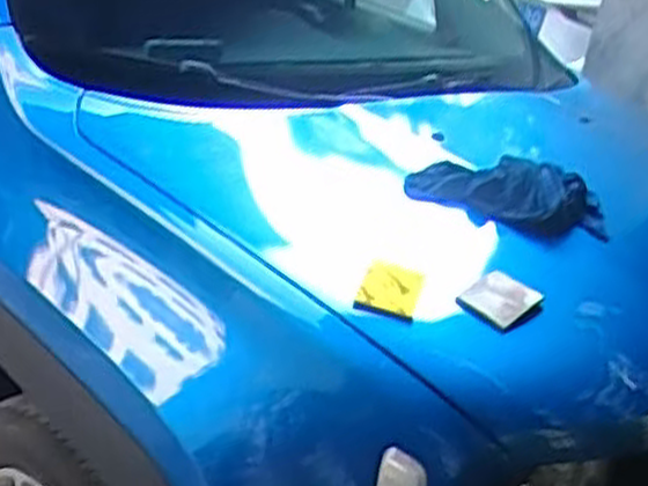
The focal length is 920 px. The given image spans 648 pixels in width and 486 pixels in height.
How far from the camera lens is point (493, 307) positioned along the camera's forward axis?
115.0 centimetres

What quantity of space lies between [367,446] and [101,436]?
43.7 cm

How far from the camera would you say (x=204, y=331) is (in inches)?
79.97

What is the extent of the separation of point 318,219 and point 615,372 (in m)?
0.778

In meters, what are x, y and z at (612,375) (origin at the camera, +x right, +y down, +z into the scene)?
(0.348, 0.160, 1.100)

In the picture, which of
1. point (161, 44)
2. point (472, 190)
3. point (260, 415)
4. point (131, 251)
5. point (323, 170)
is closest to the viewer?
point (260, 415)

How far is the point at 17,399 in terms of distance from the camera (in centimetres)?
151.5

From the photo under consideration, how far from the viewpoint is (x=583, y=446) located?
1.114m

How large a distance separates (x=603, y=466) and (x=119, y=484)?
2.205 feet

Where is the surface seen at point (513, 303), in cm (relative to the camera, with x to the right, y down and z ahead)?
(23.6, 7.6, 114.3)

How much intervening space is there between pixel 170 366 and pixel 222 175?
0.873m

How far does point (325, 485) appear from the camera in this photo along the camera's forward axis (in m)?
1.097

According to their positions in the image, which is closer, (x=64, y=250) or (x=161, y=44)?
(x=64, y=250)

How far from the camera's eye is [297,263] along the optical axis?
185.8 cm

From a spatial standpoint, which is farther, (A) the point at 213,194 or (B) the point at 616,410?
(A) the point at 213,194

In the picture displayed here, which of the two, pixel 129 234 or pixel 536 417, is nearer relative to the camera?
pixel 536 417

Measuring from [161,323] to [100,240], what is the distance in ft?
1.084

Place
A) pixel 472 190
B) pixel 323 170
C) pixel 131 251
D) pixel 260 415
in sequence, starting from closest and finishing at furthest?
1. pixel 260 415
2. pixel 472 190
3. pixel 323 170
4. pixel 131 251

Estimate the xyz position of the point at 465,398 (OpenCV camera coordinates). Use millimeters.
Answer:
(172, 188, 1108)

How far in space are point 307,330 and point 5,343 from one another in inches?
20.33

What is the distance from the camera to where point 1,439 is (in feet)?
4.982

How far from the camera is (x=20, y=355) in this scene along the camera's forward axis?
1436mm

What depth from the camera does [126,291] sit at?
204.7 centimetres
